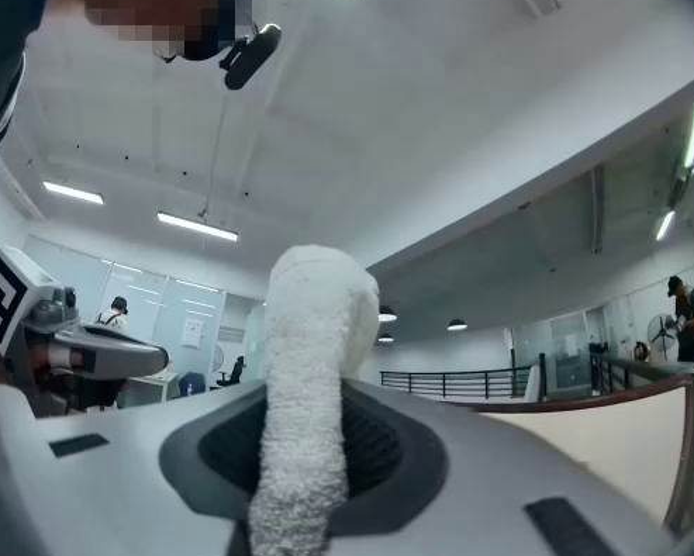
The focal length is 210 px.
[request] Of the white terry cloth @ (310, 334) and pixel (230, 194), which is a longer way from the camera?
[reply] pixel (230, 194)
[request] Say how far the white terry cloth @ (310, 334) is from pixel (168, 144). Measure in metres. Leave out the unit.
[reply] 3.66
[request] What's the camera's distance to pixel (320, 106)? Measure in metres. Leave out the unit.
[reply] 1.97
[request] Which sits further from the lens, pixel (255, 437) or pixel (158, 168)?
[reply] pixel (158, 168)
